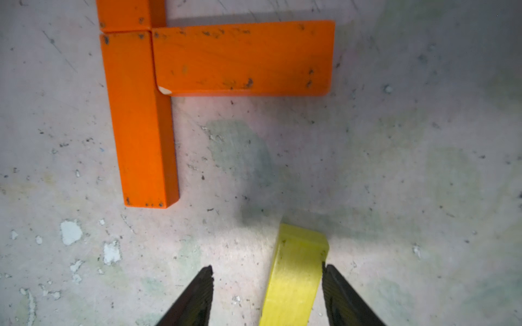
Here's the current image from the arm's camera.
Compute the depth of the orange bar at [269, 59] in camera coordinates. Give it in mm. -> approx. 90 millimetres
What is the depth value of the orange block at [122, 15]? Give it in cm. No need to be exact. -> approx. 9 centimetres
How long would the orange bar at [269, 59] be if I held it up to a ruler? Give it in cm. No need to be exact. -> approx. 9 centimetres
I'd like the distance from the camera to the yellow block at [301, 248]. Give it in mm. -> approx. 104 millimetres
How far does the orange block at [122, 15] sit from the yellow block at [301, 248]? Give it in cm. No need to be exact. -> approx. 15 centimetres
